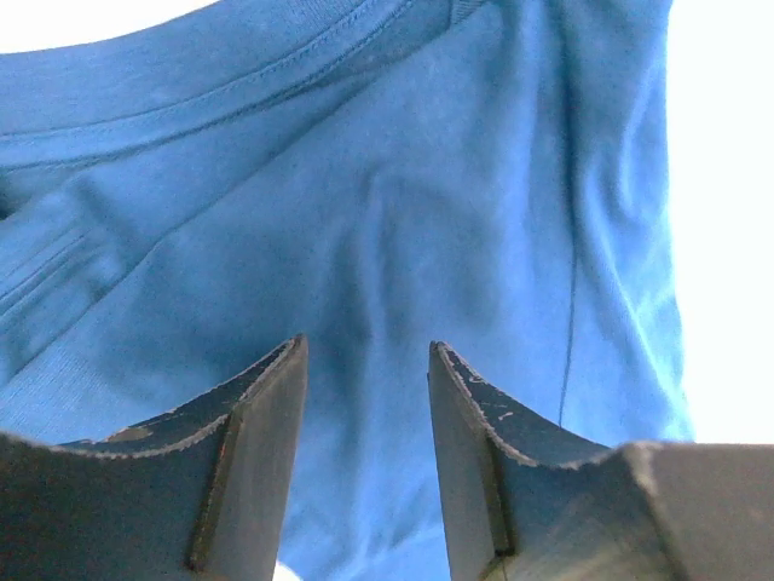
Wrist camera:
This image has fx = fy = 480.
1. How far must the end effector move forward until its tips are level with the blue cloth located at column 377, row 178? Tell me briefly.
Approximately 4.1 cm.
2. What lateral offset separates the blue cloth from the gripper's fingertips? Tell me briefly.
Roughly 0.3 cm to the right for the blue cloth.
